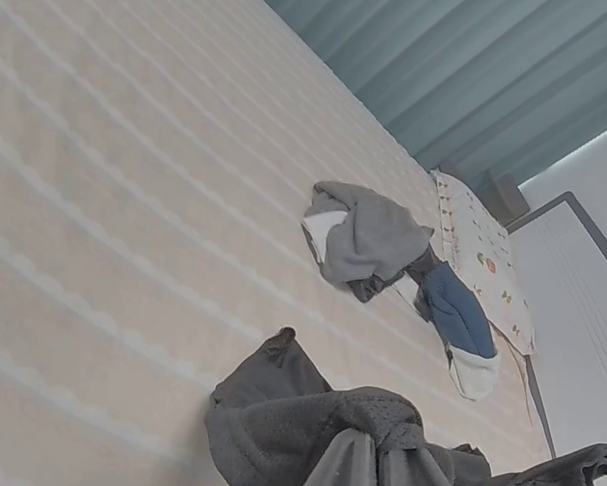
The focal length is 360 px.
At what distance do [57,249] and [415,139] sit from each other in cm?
163.1

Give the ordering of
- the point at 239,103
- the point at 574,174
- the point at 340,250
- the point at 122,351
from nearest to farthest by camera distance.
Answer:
the point at 122,351 < the point at 340,250 < the point at 239,103 < the point at 574,174

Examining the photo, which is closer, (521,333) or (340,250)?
(340,250)

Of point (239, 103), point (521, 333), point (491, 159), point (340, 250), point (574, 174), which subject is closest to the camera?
point (340, 250)

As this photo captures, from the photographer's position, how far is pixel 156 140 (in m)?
0.47

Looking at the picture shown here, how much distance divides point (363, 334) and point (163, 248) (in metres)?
0.33

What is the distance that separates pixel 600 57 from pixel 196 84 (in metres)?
1.71

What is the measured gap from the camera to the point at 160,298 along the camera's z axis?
1.183ft

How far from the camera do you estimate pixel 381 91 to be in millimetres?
1552

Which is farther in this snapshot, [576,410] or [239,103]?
[576,410]

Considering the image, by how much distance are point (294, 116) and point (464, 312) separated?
566 mm

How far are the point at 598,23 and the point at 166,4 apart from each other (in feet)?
5.48

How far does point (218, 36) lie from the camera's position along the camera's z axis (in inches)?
29.67

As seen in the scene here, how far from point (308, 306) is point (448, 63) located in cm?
139.7

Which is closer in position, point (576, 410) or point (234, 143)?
point (234, 143)

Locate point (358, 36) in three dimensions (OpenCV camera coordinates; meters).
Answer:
(0.207, -0.885, 1.428)

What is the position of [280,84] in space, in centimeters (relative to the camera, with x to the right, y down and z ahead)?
(-6.4, -38.2, 85.2)

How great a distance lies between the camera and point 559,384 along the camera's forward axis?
870 mm

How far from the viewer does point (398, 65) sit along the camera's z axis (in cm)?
146.3

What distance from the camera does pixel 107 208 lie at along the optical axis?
1.207ft

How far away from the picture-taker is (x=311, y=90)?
0.98 metres

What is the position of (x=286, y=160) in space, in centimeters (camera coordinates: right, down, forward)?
(-3.4, -15.2, 67.3)

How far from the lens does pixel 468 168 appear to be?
5.587 ft
